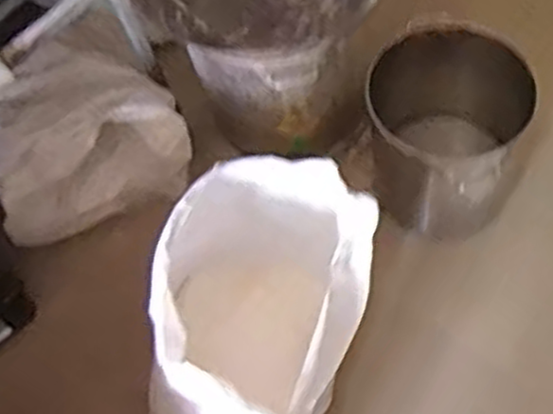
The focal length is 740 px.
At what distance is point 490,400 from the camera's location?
62.51 inches

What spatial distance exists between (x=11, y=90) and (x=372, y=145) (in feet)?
2.469

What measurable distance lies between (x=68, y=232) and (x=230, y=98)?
0.439m

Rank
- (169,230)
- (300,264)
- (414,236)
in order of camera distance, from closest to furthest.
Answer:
(169,230) < (300,264) < (414,236)

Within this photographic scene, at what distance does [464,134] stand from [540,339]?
486mm

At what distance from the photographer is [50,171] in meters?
1.633

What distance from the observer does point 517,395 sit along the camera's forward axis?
157.3 cm

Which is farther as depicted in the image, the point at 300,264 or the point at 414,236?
the point at 414,236

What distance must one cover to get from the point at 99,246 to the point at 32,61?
41.6 centimetres

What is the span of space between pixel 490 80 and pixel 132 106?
28.73 inches

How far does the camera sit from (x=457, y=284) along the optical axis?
5.384ft

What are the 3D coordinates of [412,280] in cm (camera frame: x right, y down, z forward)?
(30.4, 16.4, 165.3)

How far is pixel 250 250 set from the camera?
1303 millimetres

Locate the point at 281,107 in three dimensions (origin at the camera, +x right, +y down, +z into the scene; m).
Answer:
(0.015, -0.217, 1.636)

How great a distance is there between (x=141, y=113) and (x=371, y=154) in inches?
20.33

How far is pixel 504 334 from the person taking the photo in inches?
63.32

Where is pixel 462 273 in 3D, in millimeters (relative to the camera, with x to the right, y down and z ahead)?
(415, 152, 1639)

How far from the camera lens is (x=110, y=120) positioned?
160.5 centimetres

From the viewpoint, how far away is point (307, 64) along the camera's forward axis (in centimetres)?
145.1

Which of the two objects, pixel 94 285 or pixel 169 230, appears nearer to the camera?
pixel 169 230

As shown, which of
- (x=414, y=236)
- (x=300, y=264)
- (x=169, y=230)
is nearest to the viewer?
(x=169, y=230)

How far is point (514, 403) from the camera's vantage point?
157.1 cm
